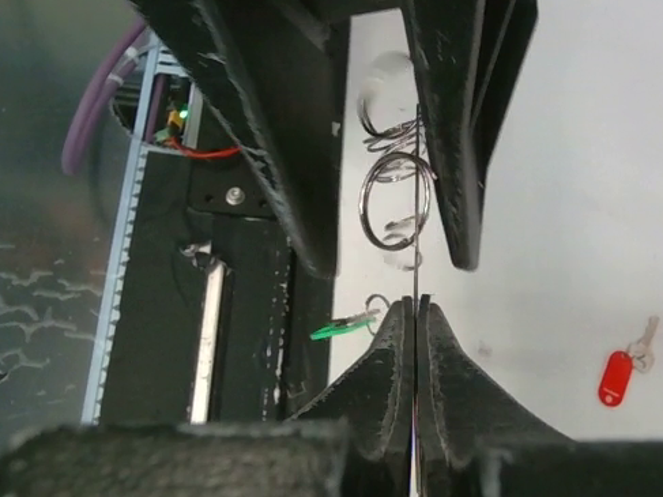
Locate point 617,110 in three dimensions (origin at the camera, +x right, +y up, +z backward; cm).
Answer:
(28.3, 13.7, -54.6)

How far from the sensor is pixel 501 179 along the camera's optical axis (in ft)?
1.680

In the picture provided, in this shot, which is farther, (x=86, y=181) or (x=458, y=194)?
(x=86, y=181)

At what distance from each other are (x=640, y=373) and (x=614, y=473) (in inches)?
20.19

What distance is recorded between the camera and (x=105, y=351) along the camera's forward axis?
17.18 inches

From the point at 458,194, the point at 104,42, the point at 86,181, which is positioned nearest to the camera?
the point at 458,194

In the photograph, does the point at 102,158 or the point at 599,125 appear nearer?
the point at 102,158

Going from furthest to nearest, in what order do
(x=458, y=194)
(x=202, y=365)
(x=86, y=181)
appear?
(x=86, y=181)
(x=202, y=365)
(x=458, y=194)

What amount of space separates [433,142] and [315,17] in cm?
6.3

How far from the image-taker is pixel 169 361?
0.438 meters

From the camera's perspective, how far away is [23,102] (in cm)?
48.7

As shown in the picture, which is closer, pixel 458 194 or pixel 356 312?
pixel 458 194

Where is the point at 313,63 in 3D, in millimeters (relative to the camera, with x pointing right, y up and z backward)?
(-4, 51, -165)

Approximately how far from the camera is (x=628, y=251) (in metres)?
0.502

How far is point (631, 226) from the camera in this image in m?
0.510

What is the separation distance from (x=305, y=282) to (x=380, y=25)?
0.842ft

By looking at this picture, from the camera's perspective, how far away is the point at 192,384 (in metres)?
0.435

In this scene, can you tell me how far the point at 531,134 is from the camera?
0.529 m

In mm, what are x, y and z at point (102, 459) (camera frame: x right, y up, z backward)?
(-12, -12, -35)

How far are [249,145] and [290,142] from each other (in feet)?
0.036

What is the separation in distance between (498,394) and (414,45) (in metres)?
0.071

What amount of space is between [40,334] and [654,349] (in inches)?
18.91

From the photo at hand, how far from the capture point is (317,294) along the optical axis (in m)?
0.469
